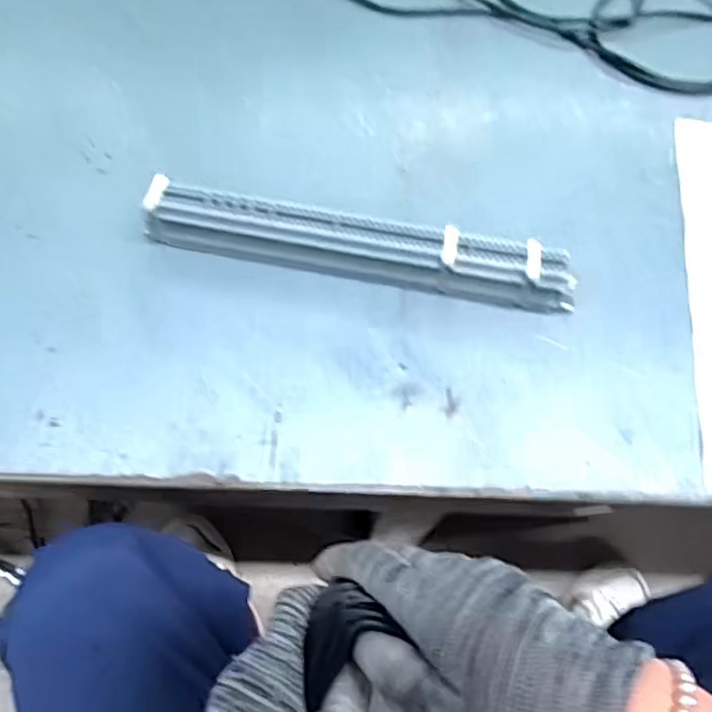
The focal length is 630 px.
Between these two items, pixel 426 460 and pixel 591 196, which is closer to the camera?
pixel 426 460

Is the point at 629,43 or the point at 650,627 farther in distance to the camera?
the point at 629,43

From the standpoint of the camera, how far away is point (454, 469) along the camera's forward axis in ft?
1.64

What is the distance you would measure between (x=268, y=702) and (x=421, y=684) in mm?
69

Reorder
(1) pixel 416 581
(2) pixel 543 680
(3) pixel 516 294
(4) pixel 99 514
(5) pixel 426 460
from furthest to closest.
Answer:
(4) pixel 99 514 > (3) pixel 516 294 > (5) pixel 426 460 > (1) pixel 416 581 > (2) pixel 543 680

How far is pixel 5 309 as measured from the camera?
54.5cm

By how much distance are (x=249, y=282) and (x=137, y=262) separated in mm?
106

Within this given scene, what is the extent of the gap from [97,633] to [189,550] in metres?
0.08

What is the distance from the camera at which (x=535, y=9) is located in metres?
0.79

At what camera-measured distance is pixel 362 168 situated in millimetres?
645

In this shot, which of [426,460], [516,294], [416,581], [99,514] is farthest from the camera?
[99,514]

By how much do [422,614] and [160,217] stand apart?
422mm

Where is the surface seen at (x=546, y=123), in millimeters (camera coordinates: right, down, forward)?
(208, -254, 688)

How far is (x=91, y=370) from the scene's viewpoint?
52.2cm

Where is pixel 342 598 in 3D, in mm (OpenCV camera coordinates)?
(-6, 113, 293)

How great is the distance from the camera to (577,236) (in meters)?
0.62

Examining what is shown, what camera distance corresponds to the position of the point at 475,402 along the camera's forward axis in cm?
52.8

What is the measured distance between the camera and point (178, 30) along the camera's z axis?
739mm

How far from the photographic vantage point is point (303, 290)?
56.2 centimetres

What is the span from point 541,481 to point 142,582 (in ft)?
1.01

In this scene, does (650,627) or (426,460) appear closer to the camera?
(426,460)

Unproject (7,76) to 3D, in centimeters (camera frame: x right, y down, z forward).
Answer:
(-38.4, -30.7, 69.3)

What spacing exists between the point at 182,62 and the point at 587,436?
587 millimetres
